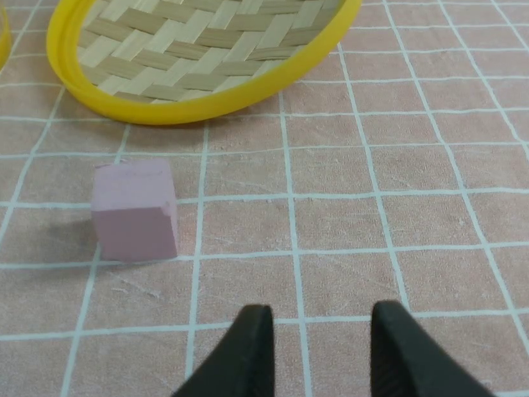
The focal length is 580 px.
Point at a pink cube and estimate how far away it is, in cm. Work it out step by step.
Pixel: (133, 194)
Opposite edges: (129, 161), (138, 260)
Size in the image = √((138 − 129)² + (260 − 161)²) = 99 px
Physical size ≈ 4.8 cm
Depth = focal length × physical size / size in the image = 580 × 4.8 / 99 = 28.1 cm
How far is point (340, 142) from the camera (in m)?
0.35
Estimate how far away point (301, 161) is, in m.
0.34
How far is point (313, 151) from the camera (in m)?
0.35
